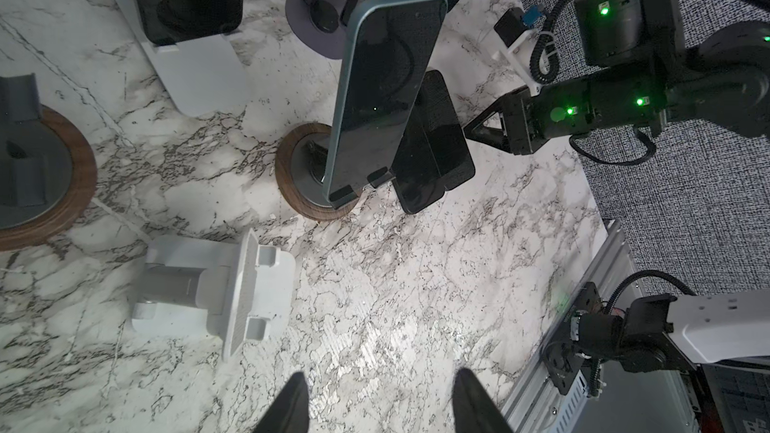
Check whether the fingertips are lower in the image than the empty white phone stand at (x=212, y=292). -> Yes.
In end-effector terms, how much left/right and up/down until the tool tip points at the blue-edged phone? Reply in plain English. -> 0.1 inches right and 2.0 inches up.
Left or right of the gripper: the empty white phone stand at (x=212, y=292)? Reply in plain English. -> Left for the empty white phone stand.
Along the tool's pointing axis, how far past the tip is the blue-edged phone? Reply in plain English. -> 6.1 inches ahead.
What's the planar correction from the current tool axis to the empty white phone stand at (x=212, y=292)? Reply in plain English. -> Move the gripper 3.6 inches left and 1.4 inches down.
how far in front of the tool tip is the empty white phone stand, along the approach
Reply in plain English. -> Estimated 3.1 inches.
